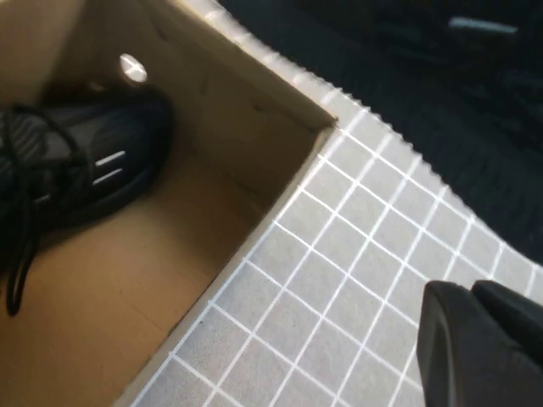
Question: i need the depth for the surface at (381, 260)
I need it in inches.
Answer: About 18.1 in from the camera.

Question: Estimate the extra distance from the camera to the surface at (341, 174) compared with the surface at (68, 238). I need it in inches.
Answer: 4.8 in behind.

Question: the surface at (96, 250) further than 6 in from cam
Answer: Yep.

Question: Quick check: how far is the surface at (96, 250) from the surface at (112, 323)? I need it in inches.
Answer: Around 2.2 in, point to point.

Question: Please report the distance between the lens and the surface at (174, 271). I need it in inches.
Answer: Approximately 15.4 in.

